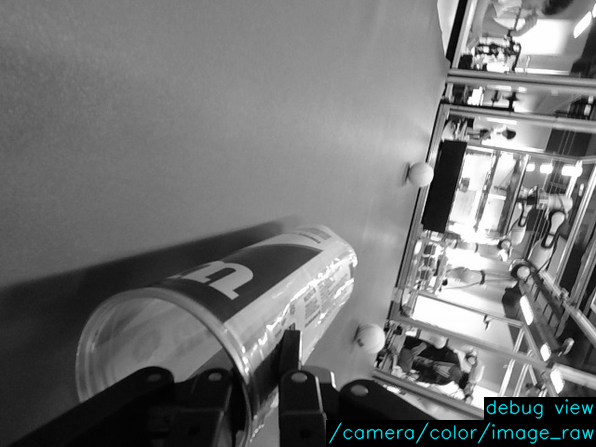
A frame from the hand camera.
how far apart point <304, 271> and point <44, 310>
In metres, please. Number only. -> 0.113
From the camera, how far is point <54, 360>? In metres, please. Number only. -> 0.141
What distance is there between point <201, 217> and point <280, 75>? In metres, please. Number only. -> 0.116
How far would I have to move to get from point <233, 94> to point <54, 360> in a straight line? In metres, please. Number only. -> 0.155
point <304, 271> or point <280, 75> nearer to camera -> point <304, 271>
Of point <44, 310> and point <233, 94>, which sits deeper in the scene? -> point <233, 94>
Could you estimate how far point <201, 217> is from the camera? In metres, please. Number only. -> 0.204
